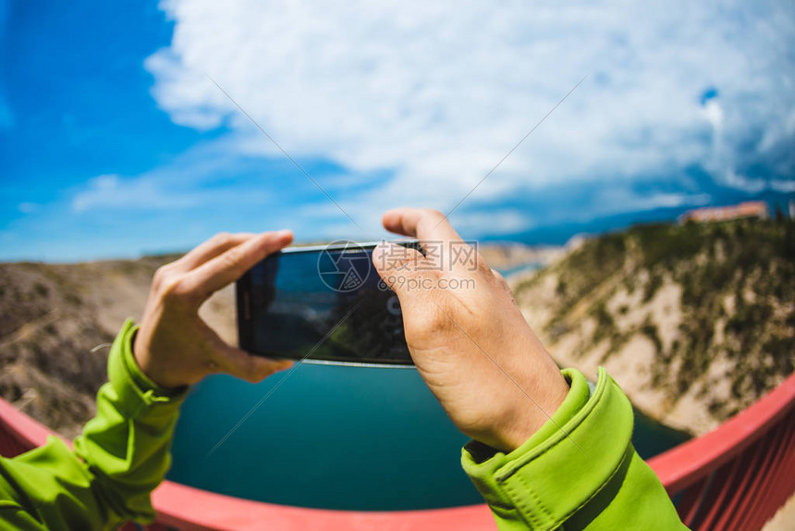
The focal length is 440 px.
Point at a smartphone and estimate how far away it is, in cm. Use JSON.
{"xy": [322, 307], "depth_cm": 31.9}
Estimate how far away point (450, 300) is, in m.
0.175
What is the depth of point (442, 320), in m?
0.173
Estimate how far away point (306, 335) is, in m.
0.313
